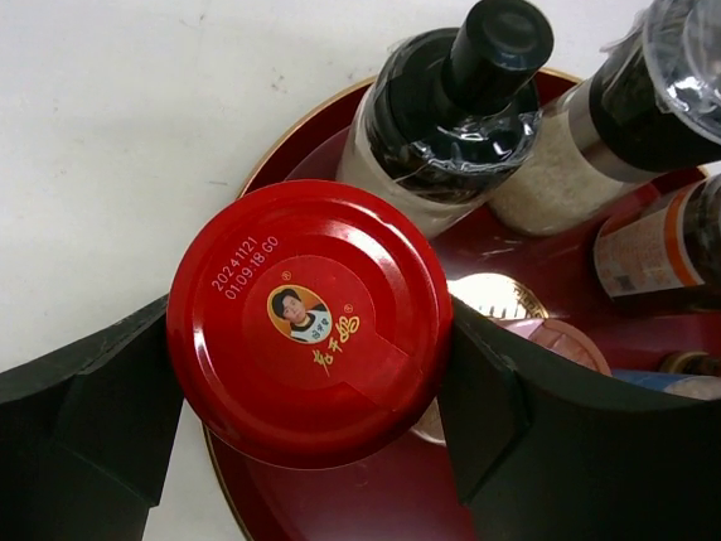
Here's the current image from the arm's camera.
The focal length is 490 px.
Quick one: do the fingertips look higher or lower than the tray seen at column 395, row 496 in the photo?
higher

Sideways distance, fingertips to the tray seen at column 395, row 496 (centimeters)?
3.9 cm to the right

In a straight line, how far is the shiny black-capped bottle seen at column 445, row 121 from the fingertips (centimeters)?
approximately 7.0 cm

